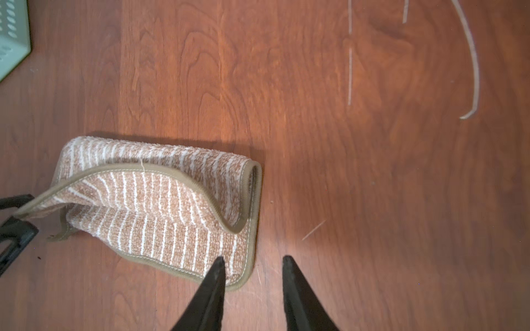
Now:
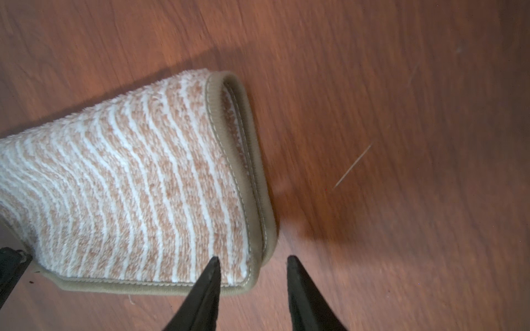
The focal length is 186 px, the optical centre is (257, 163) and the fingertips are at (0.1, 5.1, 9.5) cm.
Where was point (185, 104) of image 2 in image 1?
[226, 169]
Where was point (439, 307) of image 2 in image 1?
out of view
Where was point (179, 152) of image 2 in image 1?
[212, 190]
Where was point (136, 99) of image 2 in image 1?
[200, 154]
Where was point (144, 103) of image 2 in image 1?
[204, 158]
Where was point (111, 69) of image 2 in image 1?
[187, 128]
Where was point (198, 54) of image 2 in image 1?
[241, 139]
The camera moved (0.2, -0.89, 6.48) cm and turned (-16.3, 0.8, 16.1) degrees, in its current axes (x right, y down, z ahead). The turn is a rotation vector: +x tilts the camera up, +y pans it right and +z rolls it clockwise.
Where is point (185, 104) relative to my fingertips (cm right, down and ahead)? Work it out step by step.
Match in image 1: (226, 169)
Lens distortion: small
Corrected for the turn = (226, 169) rotated by (16.3, -0.8, -16.1) degrees = (218, 125)
Shift in x = 218 − 185 = 33 px
Pixels from centre = 218 − 257 = -39 px
Depth = (focal length × move right − pixels from centre × move ahead) / shift = (186 × 0.2 − (-39) × 6.48) / 33 = (37.2 − (-252.72)) / 33 = 289.92 / 33 = 8.8 cm
Right of the camera ≈ -3.4 cm
Down from the camera ≈ -2.6 cm
Offset = (right, down, depth) − fingertips = (-3.4, -2.6, 8.8) − (0.1, 5.1, 9.5) = (-3.5, -7.7, -0.7) cm
Would closing now pinch that exact spot? no
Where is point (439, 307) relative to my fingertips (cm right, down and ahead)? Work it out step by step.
Match in image 1: out of view, so can't triangulate
Estimated depth ≈ 9.6 cm
Right of the camera ≈ 9.4 cm
Down from the camera ≈ 7.0 cm
Offset = (right, down, depth) − fingertips = (9.4, 7.0, 9.6) − (0.1, 5.1, 9.5) = (9.3, 1.9, 0.1) cm
Would closing now pinch that exact spot? no
